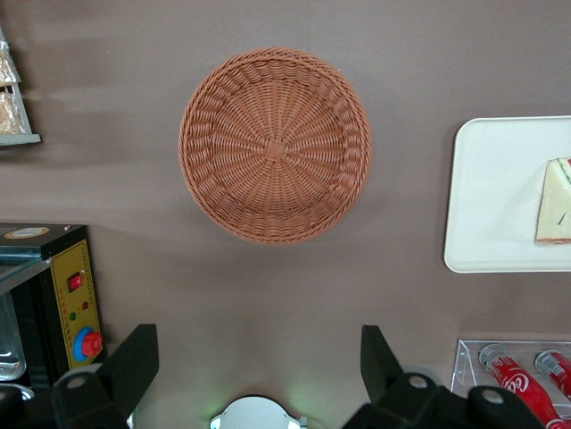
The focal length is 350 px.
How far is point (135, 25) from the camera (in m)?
0.533
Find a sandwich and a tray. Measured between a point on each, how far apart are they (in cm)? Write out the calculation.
Sandwich: at (555, 204), depth ≈ 58.0 cm
Tray: at (495, 197), depth ≈ 58.3 cm
Difference in the image plane ≈ 10.0 cm
Depth difference = 58.3 - 58.0 = 0.3 cm
Straight-line distance = √(difference in the image plane² + depth difference²) = √(10.0² + 0.3²) = 10.0 cm
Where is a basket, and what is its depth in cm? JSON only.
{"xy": [275, 146], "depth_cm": 56.0}
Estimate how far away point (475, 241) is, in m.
0.604
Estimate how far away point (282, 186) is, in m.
0.579
